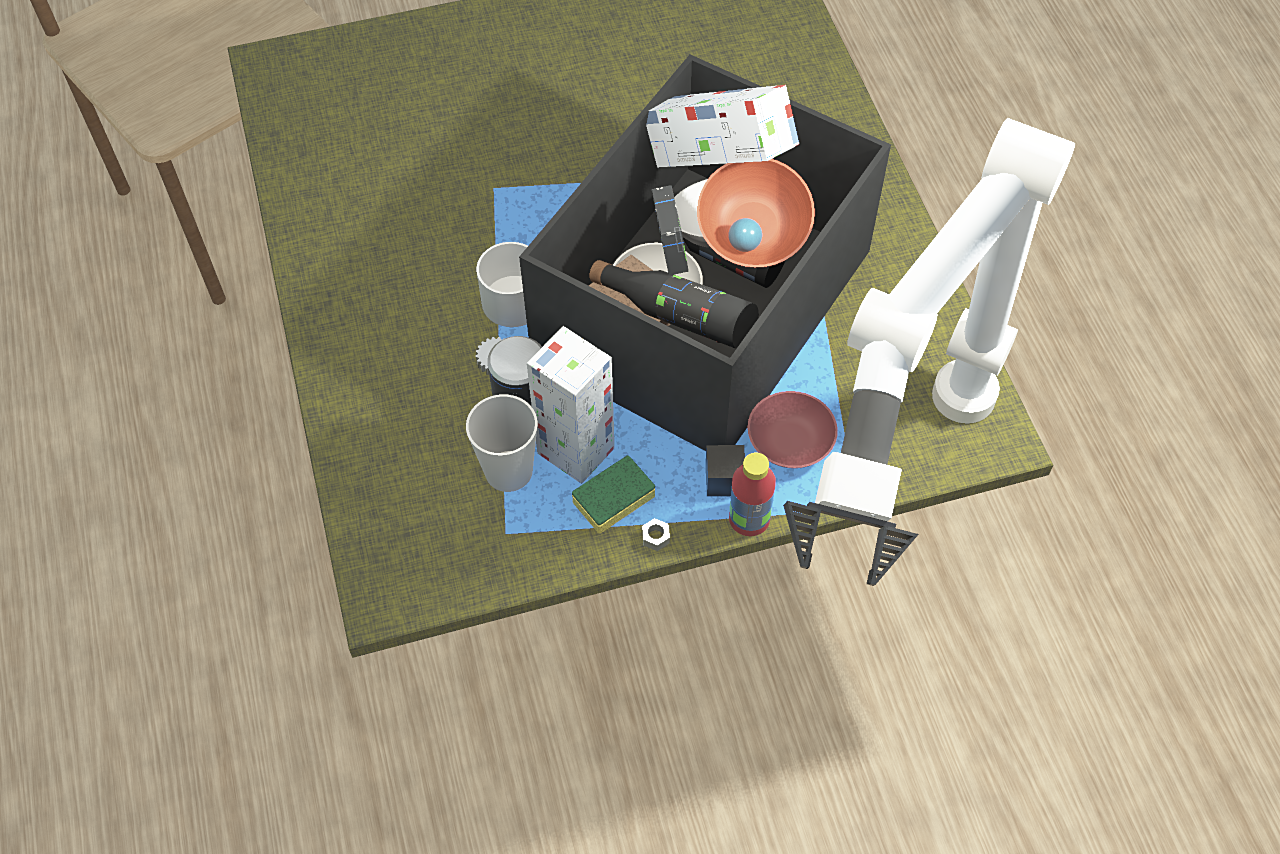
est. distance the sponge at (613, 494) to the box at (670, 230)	0.3 m
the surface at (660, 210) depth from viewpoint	1.9 m
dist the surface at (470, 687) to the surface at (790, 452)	1.0 m
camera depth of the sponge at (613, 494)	1.9 m
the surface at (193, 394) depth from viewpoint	3.0 m
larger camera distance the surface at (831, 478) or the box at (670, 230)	the box at (670, 230)
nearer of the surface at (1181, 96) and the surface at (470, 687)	the surface at (470, 687)
